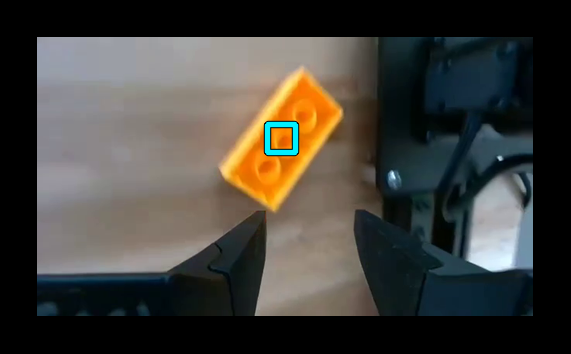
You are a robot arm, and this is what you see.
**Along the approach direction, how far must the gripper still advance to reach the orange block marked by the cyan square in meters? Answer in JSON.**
{"answer_m": 0.031}

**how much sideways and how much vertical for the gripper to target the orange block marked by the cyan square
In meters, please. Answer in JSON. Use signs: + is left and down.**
{"left_m": 0.015, "down_m": -0.029}

